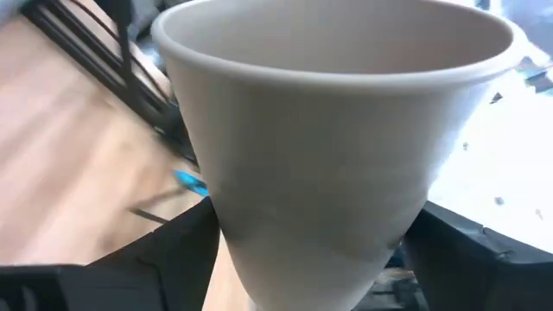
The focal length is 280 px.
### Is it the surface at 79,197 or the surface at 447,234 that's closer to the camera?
Closer: the surface at 447,234

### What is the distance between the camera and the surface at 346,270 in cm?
About 7.7 cm.

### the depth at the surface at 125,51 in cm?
54.1 cm or so.

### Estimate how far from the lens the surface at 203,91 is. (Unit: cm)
4.9 cm from the camera.

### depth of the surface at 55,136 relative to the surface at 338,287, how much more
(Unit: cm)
My estimate is 39.0 cm.

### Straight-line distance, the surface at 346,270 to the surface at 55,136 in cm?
About 56.4 cm.

